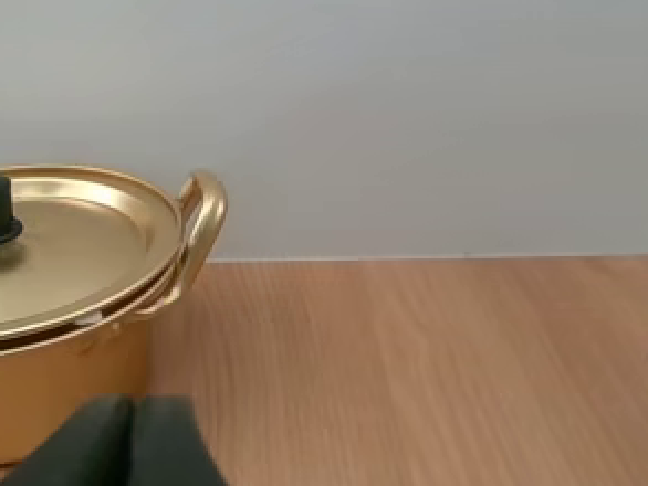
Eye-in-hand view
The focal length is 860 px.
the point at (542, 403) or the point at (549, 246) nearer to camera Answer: point at (542, 403)
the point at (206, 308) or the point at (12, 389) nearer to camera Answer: point at (12, 389)
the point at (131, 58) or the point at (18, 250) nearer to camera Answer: point at (18, 250)
